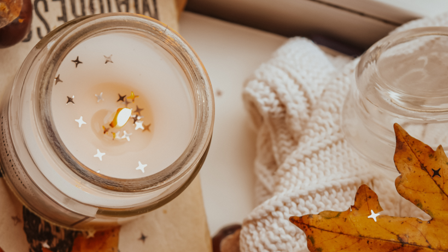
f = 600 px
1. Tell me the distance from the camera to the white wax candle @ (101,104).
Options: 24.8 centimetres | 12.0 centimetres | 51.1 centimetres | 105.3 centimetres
24.8 centimetres
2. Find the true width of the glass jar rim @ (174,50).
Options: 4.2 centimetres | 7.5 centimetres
7.5 centimetres
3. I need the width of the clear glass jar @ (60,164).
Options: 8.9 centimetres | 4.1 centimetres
8.9 centimetres
